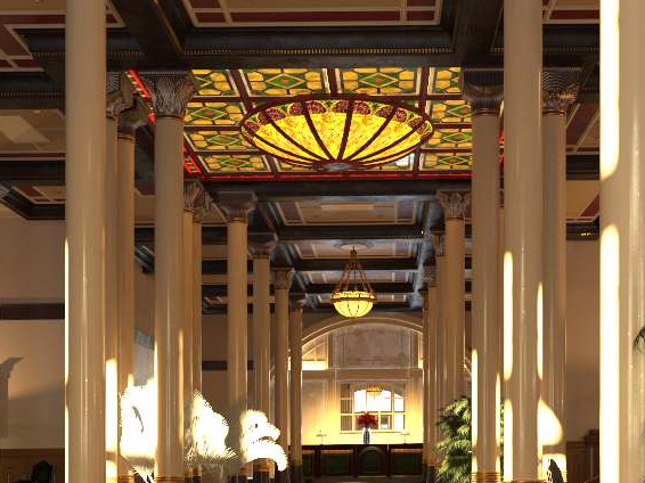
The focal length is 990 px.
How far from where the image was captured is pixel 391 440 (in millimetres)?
33432

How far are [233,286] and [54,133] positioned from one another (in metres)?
3.93

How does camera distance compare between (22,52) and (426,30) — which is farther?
(22,52)

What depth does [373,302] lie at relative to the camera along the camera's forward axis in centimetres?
2435

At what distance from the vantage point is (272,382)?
112 ft

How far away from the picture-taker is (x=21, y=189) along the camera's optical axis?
19777mm

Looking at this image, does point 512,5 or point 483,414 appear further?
point 483,414

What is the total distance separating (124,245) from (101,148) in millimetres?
4260

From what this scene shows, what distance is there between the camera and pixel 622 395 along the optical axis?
4628 millimetres

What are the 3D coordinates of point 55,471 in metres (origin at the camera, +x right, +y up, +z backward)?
(-5.50, -4.72, -20.49)

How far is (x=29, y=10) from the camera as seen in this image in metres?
12.2

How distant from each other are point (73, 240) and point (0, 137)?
8180 millimetres

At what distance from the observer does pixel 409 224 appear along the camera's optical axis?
22.4 metres

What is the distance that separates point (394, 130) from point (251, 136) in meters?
2.23

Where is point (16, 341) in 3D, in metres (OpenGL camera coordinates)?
(-6.32, -2.10, -21.12)

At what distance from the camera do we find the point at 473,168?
12.7 metres

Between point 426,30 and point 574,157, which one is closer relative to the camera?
point 426,30

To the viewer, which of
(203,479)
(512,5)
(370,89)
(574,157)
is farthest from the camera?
(203,479)

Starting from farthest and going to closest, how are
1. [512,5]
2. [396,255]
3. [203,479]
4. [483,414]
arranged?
[203,479] → [396,255] → [483,414] → [512,5]

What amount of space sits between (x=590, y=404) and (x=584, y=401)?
18 centimetres

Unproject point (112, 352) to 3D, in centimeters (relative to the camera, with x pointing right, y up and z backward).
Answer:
(-259, -138, -1250)

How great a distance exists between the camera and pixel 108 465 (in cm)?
1217

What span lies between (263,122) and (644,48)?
10.5 metres
